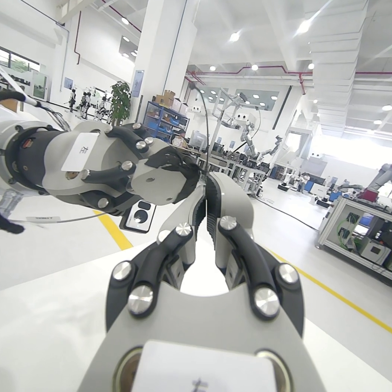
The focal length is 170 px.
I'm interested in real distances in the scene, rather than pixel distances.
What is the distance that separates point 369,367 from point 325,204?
590.6 centimetres

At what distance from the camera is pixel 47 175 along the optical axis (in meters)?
0.14

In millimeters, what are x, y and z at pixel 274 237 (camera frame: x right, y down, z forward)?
(1155, 598, 2421)

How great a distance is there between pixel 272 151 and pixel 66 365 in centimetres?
490.7

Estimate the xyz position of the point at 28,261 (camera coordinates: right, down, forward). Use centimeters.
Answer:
(-100.8, 38.7, 110.0)

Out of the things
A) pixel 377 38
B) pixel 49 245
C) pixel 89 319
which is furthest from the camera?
pixel 377 38

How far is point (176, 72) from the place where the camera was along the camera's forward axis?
428.2cm

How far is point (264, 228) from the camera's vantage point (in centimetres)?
264.8

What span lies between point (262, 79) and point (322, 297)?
6.73 m

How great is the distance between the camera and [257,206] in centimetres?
368.4

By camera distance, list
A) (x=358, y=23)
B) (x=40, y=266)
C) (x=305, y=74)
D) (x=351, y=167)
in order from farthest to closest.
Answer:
(x=351, y=167)
(x=305, y=74)
(x=358, y=23)
(x=40, y=266)

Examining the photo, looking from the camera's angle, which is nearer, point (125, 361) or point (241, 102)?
point (125, 361)

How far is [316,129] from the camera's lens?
5.44 meters

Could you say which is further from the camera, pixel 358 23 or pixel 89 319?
pixel 358 23

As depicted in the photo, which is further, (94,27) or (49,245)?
(94,27)

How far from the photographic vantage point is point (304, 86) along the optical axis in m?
4.68

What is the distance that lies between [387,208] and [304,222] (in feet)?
4.40

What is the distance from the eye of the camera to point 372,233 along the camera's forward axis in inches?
88.80

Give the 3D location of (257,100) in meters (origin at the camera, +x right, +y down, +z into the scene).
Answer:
(2.365, -3.673, 5.895)

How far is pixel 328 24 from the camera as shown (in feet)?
8.87

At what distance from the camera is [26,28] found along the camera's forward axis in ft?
14.60

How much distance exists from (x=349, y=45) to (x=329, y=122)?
284.1 cm

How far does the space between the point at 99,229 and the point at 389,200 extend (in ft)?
12.77
